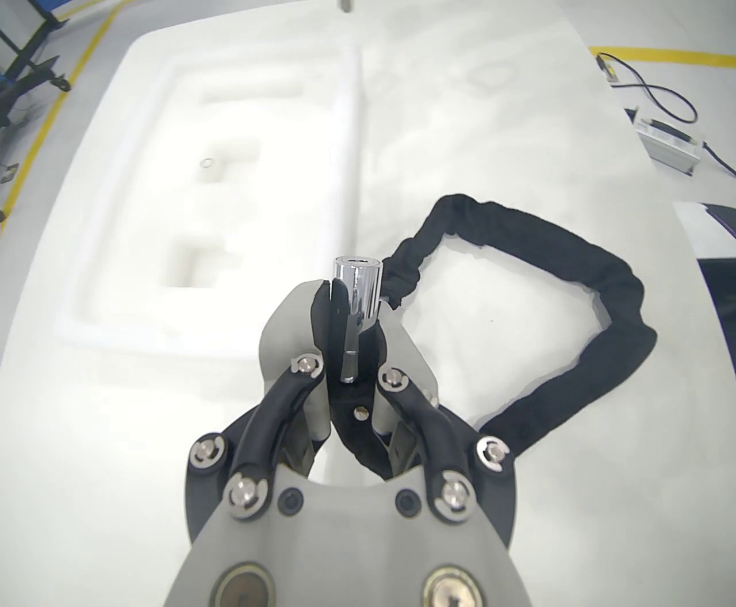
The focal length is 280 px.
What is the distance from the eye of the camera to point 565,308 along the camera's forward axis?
190 millimetres

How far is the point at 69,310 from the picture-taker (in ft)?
0.616

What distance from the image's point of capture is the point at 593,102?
9.80 inches

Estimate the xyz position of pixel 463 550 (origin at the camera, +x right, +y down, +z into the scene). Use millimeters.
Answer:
(22, 48, 51)

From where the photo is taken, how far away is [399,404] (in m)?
0.077

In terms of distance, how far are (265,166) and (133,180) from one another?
11.9cm

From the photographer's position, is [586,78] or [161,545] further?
[586,78]

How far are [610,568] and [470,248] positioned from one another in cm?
22.0

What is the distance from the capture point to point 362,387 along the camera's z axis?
0.107 meters

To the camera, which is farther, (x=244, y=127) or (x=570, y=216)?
(x=244, y=127)

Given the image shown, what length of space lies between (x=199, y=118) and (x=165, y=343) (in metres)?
0.211

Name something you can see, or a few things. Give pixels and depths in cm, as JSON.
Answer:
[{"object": "lock", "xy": [357, 280], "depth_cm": 10.3}]

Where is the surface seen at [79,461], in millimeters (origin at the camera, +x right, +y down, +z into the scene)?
(-202, 114, 187)

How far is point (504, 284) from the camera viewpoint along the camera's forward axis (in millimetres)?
199

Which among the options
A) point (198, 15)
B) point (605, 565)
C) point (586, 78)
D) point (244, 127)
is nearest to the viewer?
point (605, 565)

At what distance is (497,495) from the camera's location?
0.062 metres

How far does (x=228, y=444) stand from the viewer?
7.4 cm

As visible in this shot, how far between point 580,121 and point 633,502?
0.313 meters
